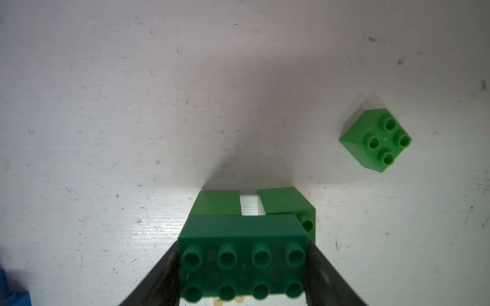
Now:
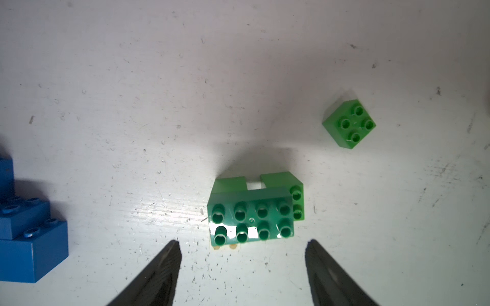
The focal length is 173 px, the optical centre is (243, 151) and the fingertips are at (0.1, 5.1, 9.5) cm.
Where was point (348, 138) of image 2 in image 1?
[378, 159]
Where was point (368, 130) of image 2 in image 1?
[403, 147]
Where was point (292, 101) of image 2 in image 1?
[299, 117]
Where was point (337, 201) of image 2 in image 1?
[363, 233]
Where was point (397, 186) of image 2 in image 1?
[437, 207]
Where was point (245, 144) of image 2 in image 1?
[244, 176]
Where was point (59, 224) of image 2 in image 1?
[18, 298]
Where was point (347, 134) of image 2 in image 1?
[376, 155]
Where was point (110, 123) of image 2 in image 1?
[70, 167]
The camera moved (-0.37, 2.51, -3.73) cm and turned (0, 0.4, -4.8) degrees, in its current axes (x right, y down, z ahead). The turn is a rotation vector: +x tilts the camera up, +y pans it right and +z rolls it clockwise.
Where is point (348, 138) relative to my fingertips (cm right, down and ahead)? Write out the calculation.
In image 1: (378, 159)
Lens distortion: small
With the camera's turn undone = (378, 159) rotated by (0, -0.4, 4.8) degrees = (375, 170)
Disparity in y = 170 - 138 = 32 px
Pixels from centre = 170 - 151 = 19 px
Depth = (focal length * move down - pixels from centre * move ahead) / disparity = (173 * 2.51 - 19 * (-3.73)) / 32 = (434.23 - (-70.87)) / 32 = 505.1 / 32 = 15.8 cm
Right of the camera = (x - centre x) * depth / focal length = (348 - 243) * 15.8 / 173 = 9.6 cm
Down from the camera = (y - centre y) * depth / focal length = (138 - 151) * 15.8 / 173 = -1.2 cm
From the fingertips = (right, down, depth) - fingertips = (9.6, -1.2, 15.8) - (0.1, 5.1, 9.5) = (9.5, -6.3, 6.3) cm
Would closing now pinch that exact spot? no
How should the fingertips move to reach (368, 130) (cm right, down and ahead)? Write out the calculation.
In image 1: (403, 147)
Lens distortion: small
With the camera's turn undone = (403, 147) rotated by (0, -0.4, 4.8) degrees = (401, 160)
Disparity in x = 401 - 368 = 33 px
Pixels from centre = 401 - 243 = 158 px
Depth = (focal length * move right - pixels from centre * move ahead) / disparity = (173 * (-0.37) - 158 * (-3.73)) / 33 = (-64.01 - (-589.34)) / 33 = 525.33 / 33 = 15.9 cm
Right of the camera: about 11.6 cm
Down from the camera: about -1.8 cm
From the fingertips = (right, down, depth) - fingertips = (11.6, -1.8, 15.9) - (0.1, 5.1, 9.5) = (11.5, -6.9, 6.4) cm
Would closing now pinch that exact spot? no
